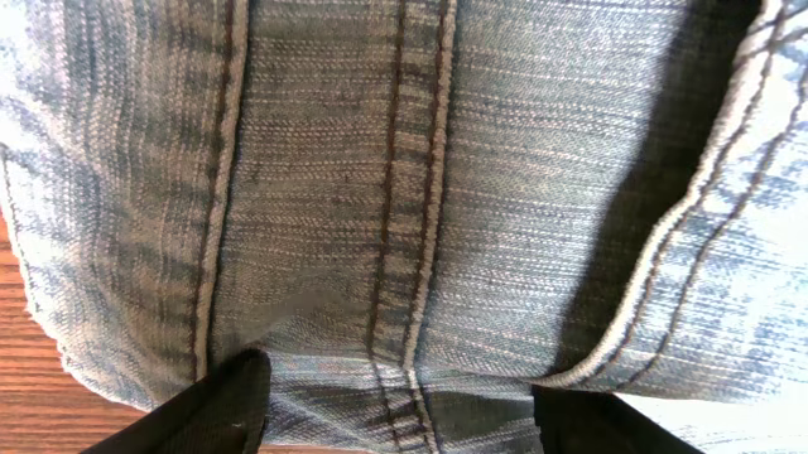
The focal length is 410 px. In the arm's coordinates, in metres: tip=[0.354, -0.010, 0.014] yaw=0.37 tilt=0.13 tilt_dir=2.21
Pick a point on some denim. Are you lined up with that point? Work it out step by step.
Denim: at (452, 196)
Spot straight below the gripper: (402, 373)
Error right in the image ≈ 0.010 m
Error up in the image ≈ 0.043 m
Image right, in the arm's axes = (cos(yaw), sin(yaw)) = (cos(0.37), sin(0.37)) = (0.932, 0.362)
Image up, in the arm's axes = (-sin(yaw), cos(yaw)) = (-0.362, 0.932)
Move = error right × image right + error up × image up = 0.010 × (0.932, 0.362) + 0.043 × (-0.362, 0.932) = (-0.006, 0.044) m
New position = tip + move = (0.354, -0.010) + (-0.006, 0.044) = (0.348, 0.034) m
Length of the move = √((-0.006)² + 0.044²) = 0.044 m
Lined up (within 0.02 m)? 0.044 ≥ 0.02, so no
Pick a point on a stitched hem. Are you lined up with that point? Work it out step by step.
Stitched hem: at (220, 188)
Spot straight below the gripper: (402, 373)
Error right in the image ≈ -0.037 m
Error up in the image ≈ 0.043 m
Image right, in the arm's axes = (cos(yaw), sin(yaw)) = (cos(0.37), sin(0.37)) = (0.932, 0.362)
Image up, in the arm's axes = (-sin(yaw), cos(yaw)) = (-0.362, 0.932)
Move = error right × image right + error up × image up = -0.037 × (0.932, 0.362) + 0.043 × (-0.362, 0.932) = (-0.050, 0.027) m
New position = tip + move = (0.354, -0.010) + (-0.050, 0.027) = (0.304, 0.017) m
Length of the move = √((-0.050)² + 0.027²) = 0.057 m
Lined up (within 0.02 m)? 0.057 ≥ 0.02, so no
